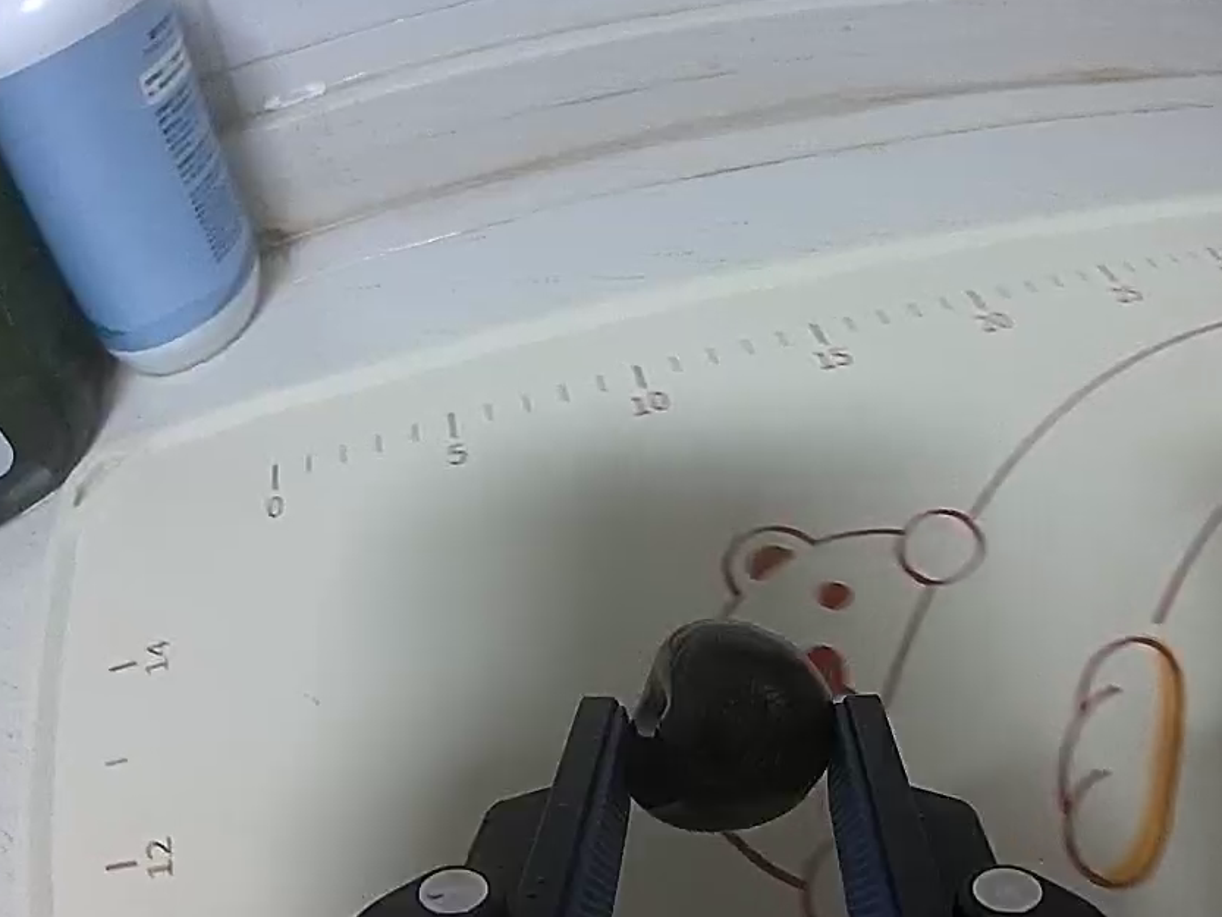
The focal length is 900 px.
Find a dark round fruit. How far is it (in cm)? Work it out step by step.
Position in the image: (732, 746)
Edge pixels: (697, 831), (770, 631)
Span in pixels = sqrt((770 - 697)**2 + (831 - 631)**2) = 213 px
Physical span ~ 2.9 cm
Depth = focal length * physical span / span in pixels = 900 * 2.9 / 213 = 12.3 cm
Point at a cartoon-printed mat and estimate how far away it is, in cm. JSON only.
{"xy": [446, 614], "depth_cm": 18.6}
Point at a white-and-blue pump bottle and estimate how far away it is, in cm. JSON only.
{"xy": [101, 115], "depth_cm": 17.1}
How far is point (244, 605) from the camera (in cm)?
18.7
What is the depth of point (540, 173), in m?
0.295
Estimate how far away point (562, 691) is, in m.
0.174
